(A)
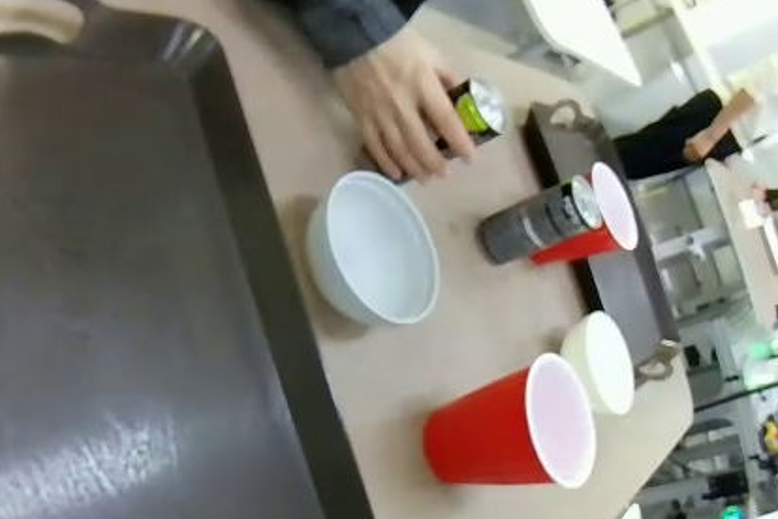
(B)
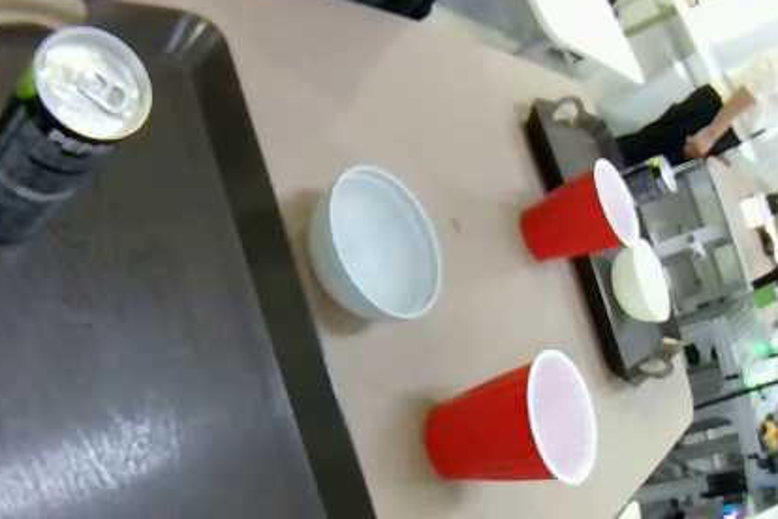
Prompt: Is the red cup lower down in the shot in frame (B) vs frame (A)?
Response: no

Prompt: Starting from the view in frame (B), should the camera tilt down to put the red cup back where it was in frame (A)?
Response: no

